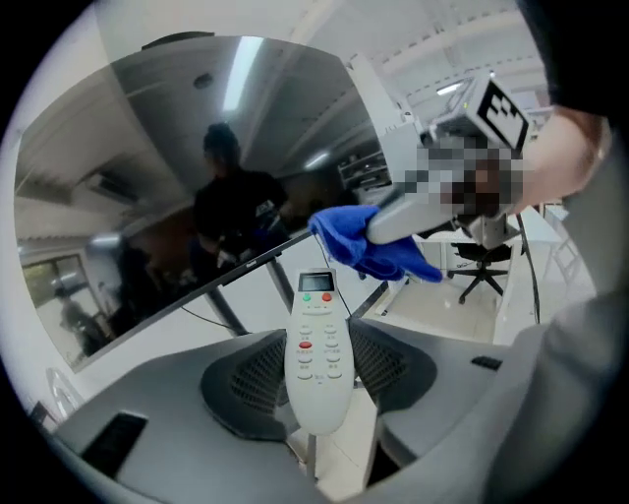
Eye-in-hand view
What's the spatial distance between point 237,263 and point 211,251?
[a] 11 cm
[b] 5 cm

[b]

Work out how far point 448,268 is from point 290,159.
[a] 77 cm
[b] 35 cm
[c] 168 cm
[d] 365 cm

[c]

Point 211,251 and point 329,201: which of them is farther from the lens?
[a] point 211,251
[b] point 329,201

[b]

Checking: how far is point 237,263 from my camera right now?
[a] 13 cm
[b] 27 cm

[b]

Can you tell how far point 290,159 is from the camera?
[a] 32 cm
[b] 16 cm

[a]

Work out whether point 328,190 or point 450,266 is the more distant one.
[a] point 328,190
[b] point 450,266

[b]

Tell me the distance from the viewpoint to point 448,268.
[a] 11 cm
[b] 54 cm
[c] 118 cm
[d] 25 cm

[c]

